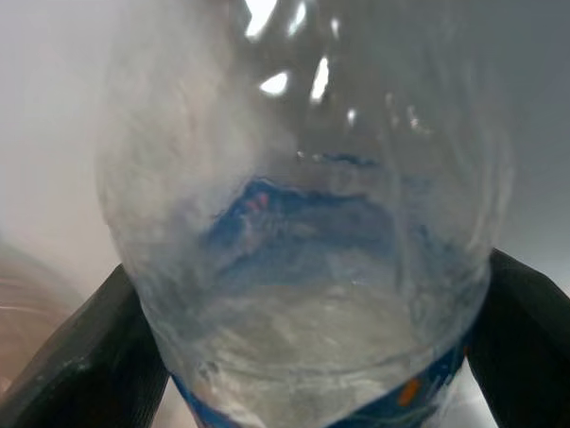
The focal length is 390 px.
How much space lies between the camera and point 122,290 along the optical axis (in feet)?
0.243

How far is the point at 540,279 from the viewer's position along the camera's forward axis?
7.2 cm

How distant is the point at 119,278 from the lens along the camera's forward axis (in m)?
0.077

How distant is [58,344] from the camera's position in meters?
0.063

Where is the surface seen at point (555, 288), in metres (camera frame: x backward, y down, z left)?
(-0.070, 0.014, -0.050)

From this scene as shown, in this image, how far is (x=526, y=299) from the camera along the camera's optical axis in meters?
0.069

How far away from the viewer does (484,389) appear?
63 mm

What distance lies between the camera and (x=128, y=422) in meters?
0.064

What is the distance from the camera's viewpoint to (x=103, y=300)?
2.80 inches

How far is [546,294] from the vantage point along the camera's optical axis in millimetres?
68
